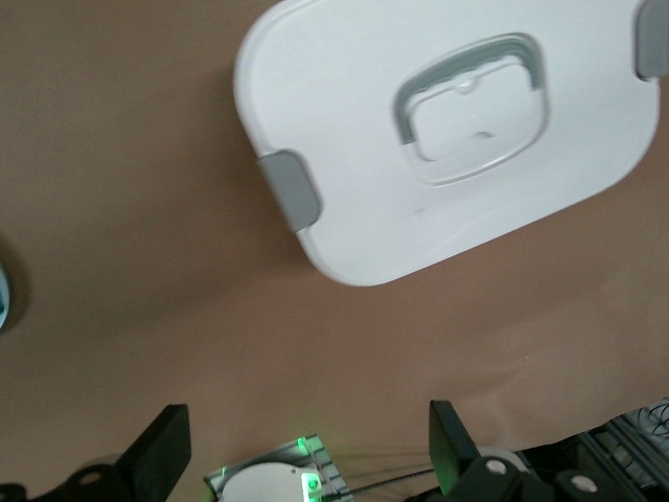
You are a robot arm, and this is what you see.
Give the pixel coordinates of a handle. Not visible? Then just say not visible. (470, 63)
What depth would a depth sensor at the camera report for the point at (361, 462)? 70.4 cm
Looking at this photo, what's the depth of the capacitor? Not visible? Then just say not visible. not visible
